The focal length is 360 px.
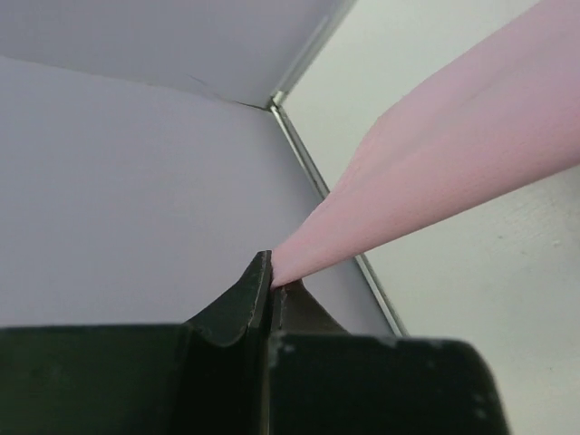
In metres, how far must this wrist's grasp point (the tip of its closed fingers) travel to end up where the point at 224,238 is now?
0.364

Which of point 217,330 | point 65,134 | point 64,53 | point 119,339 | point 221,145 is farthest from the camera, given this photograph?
point 221,145

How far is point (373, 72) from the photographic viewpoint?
0.544 meters

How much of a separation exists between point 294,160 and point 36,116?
16.87 inches

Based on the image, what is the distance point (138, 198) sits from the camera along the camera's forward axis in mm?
456

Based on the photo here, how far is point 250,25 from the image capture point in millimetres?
568

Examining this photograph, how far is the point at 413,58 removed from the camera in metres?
0.495

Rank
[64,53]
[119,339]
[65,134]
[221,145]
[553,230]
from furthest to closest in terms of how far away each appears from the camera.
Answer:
1. [221,145]
2. [64,53]
3. [65,134]
4. [553,230]
5. [119,339]

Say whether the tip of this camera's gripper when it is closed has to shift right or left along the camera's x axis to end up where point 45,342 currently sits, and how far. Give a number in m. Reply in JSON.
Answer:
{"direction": "left", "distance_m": 0.018}

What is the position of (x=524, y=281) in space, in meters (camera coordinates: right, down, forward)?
(0.273, 0.069, 0.407)

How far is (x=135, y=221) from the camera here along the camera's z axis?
1.429 feet

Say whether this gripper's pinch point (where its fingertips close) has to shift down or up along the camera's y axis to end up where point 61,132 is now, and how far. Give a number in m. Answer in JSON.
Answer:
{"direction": "up", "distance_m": 0.128}

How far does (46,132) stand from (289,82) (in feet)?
1.410

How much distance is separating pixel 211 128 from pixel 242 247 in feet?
0.774

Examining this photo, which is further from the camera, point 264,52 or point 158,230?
point 264,52

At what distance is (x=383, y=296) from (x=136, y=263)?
359mm

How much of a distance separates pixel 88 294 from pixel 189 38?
1.320 ft

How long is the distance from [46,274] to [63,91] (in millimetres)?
271

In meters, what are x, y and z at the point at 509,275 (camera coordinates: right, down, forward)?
(0.262, 0.064, 0.418)

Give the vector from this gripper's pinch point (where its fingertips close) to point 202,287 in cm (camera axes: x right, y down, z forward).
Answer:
(-10.1, 6.4, 29.0)

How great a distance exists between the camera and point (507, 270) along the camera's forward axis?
0.420m

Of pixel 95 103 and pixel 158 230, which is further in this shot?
pixel 95 103

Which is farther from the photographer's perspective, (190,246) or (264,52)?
(264,52)

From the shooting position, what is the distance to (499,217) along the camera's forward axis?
16.66 inches

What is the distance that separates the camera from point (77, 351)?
0.108 feet

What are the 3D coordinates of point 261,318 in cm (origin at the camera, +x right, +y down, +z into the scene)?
(-0.6, 2.3, 8.3)

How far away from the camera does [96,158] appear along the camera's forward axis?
451mm
